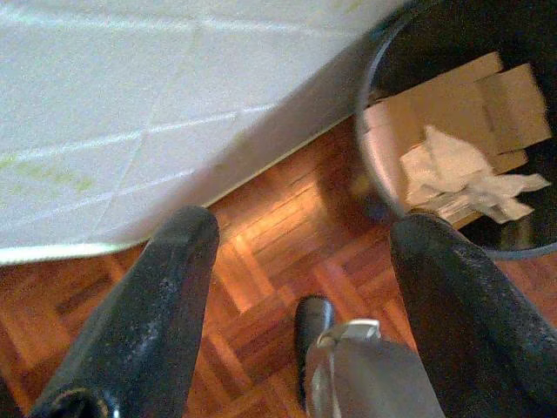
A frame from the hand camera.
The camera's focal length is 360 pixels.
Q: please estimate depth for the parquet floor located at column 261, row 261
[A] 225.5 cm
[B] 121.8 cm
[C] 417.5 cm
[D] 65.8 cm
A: D
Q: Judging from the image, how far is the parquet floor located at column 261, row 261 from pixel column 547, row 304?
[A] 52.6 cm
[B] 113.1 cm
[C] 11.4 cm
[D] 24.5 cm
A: A
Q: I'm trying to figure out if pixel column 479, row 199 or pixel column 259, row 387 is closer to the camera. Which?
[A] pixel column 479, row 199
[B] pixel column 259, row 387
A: A
